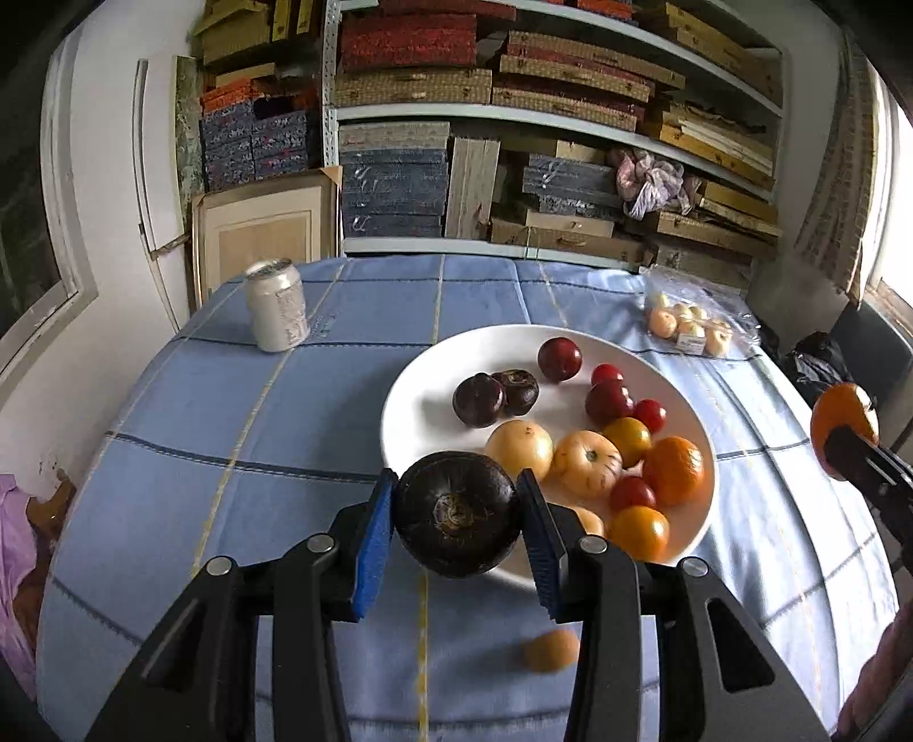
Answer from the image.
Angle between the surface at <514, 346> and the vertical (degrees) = 50
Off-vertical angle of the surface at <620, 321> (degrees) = 90
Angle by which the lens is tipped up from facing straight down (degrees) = 51
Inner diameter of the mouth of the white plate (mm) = 246
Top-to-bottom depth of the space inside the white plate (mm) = 32
